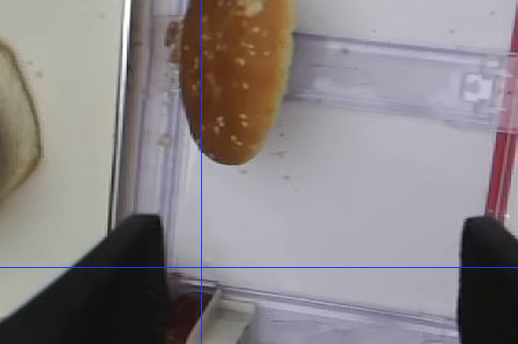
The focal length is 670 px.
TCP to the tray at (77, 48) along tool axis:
0.226 m
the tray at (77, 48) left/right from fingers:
left 0.118 m
